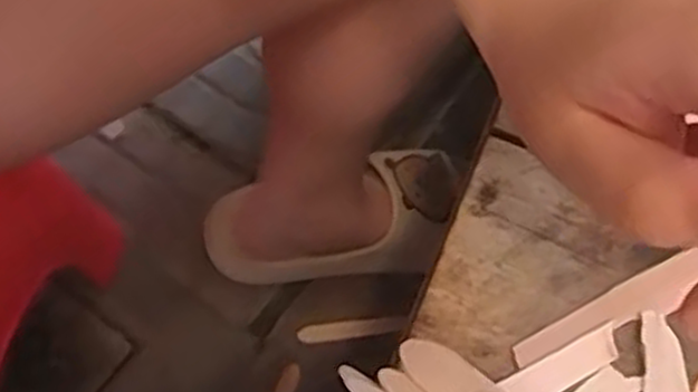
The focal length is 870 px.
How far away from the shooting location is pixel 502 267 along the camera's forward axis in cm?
34.9

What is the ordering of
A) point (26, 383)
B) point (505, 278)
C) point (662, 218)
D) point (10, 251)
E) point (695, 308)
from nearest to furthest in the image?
point (662, 218), point (695, 308), point (505, 278), point (10, 251), point (26, 383)

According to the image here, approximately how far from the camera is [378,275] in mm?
752

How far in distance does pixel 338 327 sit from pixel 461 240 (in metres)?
0.402

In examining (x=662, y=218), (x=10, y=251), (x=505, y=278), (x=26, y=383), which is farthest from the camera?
(x=26, y=383)

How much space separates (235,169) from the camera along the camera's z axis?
805 mm

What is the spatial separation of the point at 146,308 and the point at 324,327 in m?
0.154

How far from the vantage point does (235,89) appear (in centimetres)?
83.5

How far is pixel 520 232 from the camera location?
35.7 cm

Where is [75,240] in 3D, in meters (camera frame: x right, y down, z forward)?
(-0.198, 0.032, 0.608)

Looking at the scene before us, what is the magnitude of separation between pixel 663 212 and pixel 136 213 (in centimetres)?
65.0

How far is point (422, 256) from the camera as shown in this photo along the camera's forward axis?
733 millimetres

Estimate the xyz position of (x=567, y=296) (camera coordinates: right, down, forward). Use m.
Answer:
(0.085, 0.039, 0.349)

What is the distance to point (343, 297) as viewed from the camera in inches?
29.48

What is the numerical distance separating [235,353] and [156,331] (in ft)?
0.230

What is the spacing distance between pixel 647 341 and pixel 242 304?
45.2 centimetres

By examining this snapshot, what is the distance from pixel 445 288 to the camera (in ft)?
1.122

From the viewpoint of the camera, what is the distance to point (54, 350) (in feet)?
2.314

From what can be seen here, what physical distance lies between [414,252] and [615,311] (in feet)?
1.265

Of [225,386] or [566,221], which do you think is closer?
[566,221]

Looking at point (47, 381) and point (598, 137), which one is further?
point (47, 381)

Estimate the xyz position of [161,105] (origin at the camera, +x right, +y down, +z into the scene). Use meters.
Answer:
(-0.183, -0.088, 0.834)
